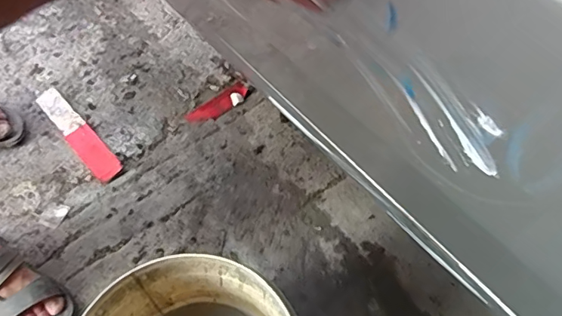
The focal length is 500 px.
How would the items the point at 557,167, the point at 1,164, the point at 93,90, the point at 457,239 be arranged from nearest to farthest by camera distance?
the point at 557,167
the point at 457,239
the point at 1,164
the point at 93,90

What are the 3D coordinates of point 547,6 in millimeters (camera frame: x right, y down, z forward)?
(115, -66, 215)

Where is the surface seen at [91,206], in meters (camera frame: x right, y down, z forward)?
(-0.353, 0.090, 0.928)

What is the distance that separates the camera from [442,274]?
2.762 feet

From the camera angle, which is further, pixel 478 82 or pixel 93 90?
pixel 93 90

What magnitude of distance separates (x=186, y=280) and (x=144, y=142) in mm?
433

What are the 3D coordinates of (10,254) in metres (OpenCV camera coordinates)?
(-0.430, 0.154, 0.797)

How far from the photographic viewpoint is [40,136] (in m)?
1.016

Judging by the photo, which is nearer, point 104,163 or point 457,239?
point 457,239

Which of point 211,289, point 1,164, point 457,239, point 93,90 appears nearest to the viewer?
point 457,239

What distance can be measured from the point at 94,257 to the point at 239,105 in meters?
0.415

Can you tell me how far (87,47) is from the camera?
116.9 cm

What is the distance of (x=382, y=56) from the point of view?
334mm

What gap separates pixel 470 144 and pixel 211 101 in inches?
31.84

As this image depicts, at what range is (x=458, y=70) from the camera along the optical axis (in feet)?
0.925

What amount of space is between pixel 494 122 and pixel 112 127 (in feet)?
2.900

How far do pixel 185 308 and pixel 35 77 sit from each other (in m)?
0.699

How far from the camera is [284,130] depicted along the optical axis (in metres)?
1.016

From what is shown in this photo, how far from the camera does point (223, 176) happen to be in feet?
3.198

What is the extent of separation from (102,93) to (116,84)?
0.036 metres

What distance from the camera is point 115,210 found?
3.024ft

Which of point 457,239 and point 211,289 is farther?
point 211,289

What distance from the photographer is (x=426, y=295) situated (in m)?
0.822
